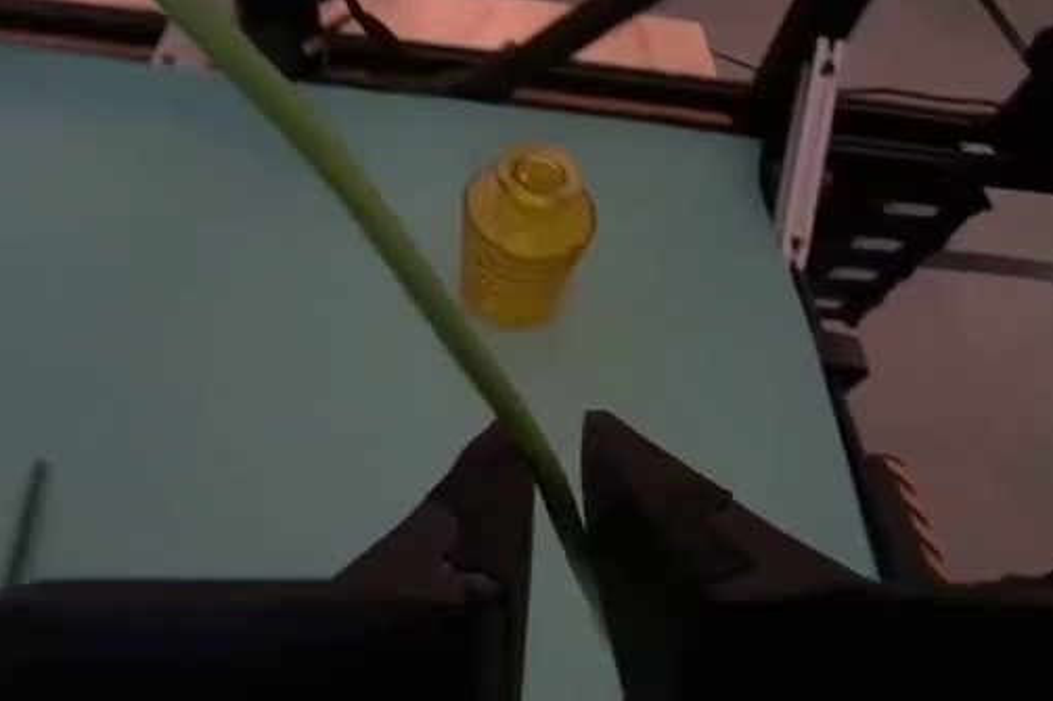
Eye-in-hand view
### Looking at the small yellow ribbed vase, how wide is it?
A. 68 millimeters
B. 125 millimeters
A

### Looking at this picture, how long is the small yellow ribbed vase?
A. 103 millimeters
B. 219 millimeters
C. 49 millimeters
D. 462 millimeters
A

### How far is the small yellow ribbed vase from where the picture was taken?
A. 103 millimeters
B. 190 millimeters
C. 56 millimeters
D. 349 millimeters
D

